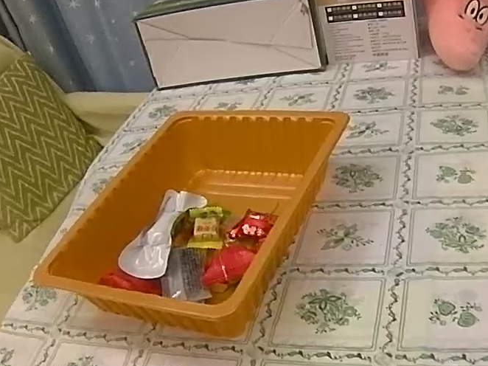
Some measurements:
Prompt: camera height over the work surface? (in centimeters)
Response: 33.1 cm

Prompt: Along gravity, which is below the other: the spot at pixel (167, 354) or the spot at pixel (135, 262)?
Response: the spot at pixel (167, 354)

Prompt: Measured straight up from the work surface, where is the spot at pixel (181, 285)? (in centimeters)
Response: 2.3 cm

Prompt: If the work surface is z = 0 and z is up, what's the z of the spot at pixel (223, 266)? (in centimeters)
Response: 3.8 cm

